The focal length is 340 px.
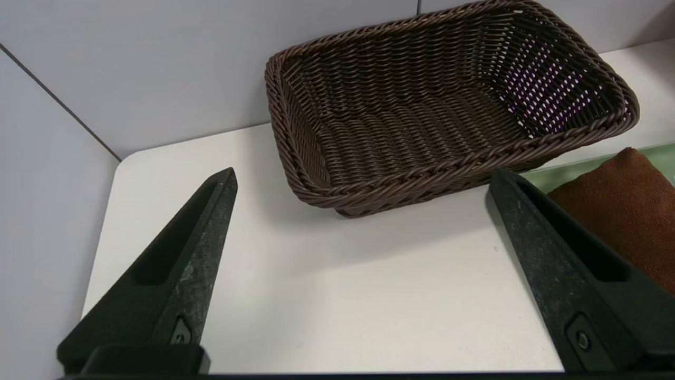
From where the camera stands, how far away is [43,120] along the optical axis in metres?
0.349

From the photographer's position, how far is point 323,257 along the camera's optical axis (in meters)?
0.335

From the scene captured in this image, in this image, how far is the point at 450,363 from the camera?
272mm

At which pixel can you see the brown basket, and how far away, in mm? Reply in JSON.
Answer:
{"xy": [437, 105], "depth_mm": 415}

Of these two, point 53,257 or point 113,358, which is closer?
point 113,358

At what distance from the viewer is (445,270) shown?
0.314m

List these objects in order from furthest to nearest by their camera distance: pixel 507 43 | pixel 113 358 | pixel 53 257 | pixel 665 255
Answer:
pixel 507 43 → pixel 53 257 → pixel 665 255 → pixel 113 358

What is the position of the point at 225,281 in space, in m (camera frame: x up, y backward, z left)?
(-0.092, -0.334, 0.107)

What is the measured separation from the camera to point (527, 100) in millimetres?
374

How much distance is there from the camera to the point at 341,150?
39.3cm

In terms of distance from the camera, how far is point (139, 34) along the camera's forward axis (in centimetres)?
33.0

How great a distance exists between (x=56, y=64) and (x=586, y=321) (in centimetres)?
45.5

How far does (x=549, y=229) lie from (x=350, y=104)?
13.54 inches

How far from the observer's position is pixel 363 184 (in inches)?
10.16

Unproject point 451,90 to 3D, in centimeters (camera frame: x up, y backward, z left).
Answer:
(12.1, -42.1, -14.6)

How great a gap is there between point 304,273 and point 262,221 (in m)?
0.077

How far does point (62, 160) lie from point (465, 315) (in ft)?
1.428

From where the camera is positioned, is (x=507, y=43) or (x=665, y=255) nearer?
(x=665, y=255)
